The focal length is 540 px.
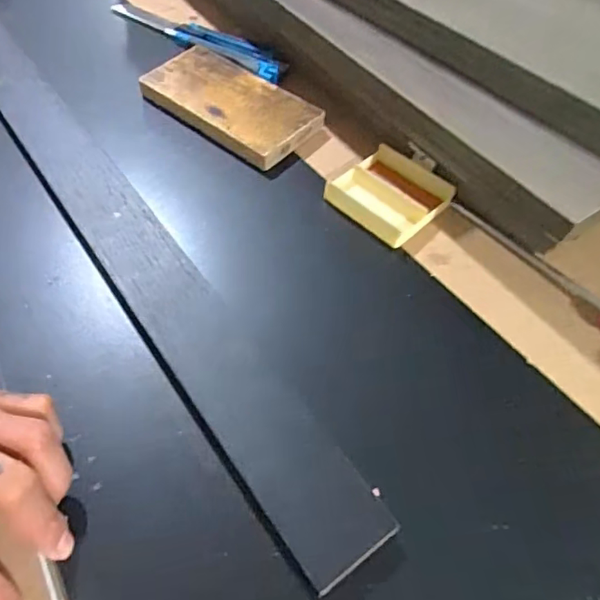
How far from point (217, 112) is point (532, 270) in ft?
0.889

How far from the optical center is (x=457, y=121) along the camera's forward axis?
35.9cm

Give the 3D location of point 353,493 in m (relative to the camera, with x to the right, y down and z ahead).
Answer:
(0.026, 0.098, 0.285)

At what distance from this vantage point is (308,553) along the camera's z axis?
26.4 cm

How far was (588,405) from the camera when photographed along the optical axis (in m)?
0.334

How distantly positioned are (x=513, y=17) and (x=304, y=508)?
1.101 ft

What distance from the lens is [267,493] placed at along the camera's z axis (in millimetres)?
280

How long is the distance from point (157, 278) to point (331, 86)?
23.3cm

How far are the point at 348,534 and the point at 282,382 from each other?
88 mm

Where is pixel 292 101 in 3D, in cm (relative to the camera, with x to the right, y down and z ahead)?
(-0.7, -16.9, 44.5)

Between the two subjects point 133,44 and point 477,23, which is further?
point 133,44

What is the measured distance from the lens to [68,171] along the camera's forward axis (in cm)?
39.1

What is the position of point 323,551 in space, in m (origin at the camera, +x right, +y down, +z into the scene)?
(0.010, 0.119, 0.264)

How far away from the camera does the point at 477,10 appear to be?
0.363 metres

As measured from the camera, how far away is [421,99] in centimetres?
36.8

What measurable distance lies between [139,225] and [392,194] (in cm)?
18.8

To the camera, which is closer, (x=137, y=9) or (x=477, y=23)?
(x=477, y=23)

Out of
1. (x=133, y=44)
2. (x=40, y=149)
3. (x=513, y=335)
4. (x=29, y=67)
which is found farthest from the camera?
(x=133, y=44)

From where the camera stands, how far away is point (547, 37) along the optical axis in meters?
0.359

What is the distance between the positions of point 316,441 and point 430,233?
183 millimetres

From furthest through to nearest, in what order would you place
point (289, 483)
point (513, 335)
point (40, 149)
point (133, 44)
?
point (133, 44) → point (40, 149) → point (513, 335) → point (289, 483)

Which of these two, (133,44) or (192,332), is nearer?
(192,332)

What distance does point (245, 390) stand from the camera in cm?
31.1
